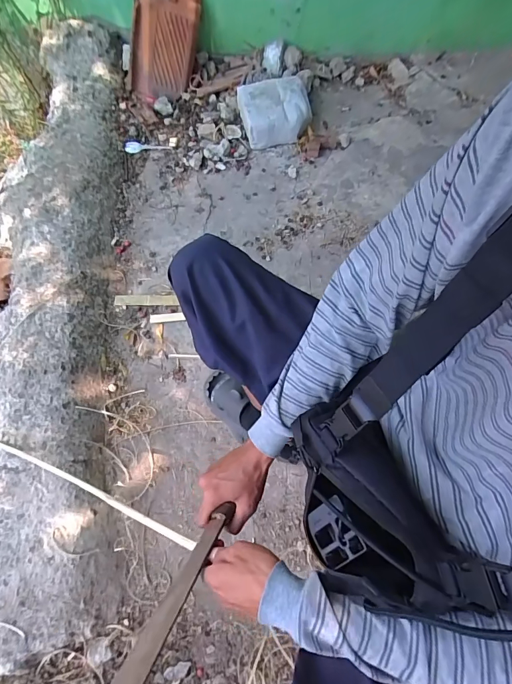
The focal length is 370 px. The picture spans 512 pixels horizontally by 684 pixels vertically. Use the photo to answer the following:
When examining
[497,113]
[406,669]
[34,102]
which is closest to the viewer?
[497,113]

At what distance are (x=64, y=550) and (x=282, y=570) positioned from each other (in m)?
0.58

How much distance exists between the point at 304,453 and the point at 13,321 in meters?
0.89

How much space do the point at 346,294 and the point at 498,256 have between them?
22.6 centimetres

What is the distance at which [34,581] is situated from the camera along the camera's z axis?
28.77 inches

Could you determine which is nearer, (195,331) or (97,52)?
(195,331)

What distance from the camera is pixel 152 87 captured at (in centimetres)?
143.0

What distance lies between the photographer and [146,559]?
827 mm

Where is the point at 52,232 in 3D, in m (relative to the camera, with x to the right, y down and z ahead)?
(-0.581, -0.314, 1.067)

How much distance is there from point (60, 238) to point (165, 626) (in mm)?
995

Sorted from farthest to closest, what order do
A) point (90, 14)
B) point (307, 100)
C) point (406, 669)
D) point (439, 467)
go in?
point (90, 14)
point (307, 100)
point (439, 467)
point (406, 669)

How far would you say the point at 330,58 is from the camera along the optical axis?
4.670 ft

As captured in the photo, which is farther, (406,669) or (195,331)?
(195,331)

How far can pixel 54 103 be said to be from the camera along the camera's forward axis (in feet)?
4.40

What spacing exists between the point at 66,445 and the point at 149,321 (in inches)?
14.67

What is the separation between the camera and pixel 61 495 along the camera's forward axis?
79.7 centimetres

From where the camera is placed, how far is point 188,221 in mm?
1183

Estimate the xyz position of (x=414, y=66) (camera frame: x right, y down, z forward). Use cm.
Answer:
(61.4, -106.6, 144.3)

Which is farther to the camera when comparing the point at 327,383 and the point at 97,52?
the point at 97,52

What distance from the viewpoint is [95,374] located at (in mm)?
949

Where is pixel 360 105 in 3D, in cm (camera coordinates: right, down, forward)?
(39.2, -88.4, 139.9)

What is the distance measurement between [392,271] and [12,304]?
988 millimetres

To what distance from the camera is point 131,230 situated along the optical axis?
3.853 ft
